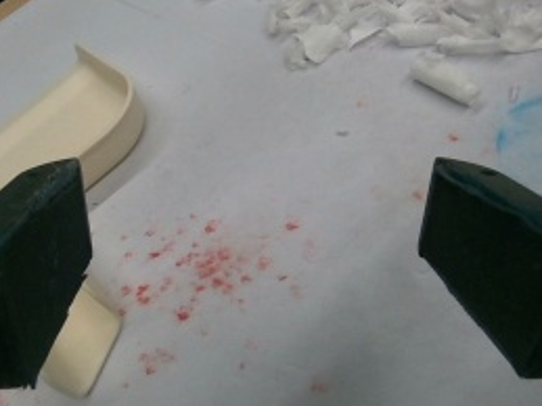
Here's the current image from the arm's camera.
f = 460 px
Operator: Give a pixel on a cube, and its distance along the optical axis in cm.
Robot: This image doesn't seem to have a cube in it.
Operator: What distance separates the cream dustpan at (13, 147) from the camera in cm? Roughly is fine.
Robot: 24 cm
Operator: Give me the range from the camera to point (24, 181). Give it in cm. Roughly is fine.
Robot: 9 cm
